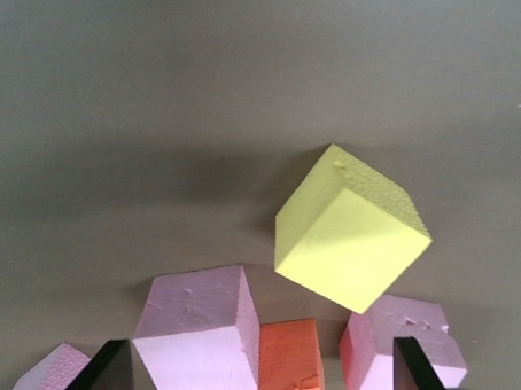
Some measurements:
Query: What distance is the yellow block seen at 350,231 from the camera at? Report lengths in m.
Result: 0.23 metres.
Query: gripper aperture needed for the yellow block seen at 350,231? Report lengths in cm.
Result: 8 centimetres.
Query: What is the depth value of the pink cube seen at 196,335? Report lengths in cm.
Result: 26 centimetres.
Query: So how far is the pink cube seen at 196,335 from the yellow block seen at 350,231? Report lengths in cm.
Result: 11 centimetres.
